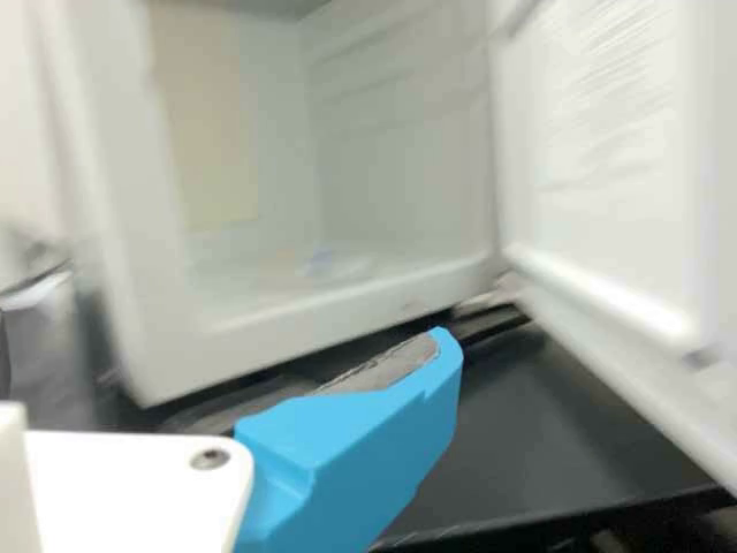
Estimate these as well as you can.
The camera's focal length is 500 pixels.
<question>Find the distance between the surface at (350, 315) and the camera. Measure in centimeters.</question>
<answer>Close to 34.7 centimeters.</answer>
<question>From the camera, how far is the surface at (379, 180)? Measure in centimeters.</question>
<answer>That's 57.5 centimeters.</answer>
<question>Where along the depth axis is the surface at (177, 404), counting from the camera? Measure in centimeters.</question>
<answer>Depth: 29.5 centimeters.</answer>
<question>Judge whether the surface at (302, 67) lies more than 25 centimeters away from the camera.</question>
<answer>Yes.</answer>
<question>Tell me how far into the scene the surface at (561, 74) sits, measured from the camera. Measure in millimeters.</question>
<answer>321 millimeters.</answer>
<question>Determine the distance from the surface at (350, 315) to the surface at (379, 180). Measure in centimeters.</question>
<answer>That's roughly 26.7 centimeters.</answer>
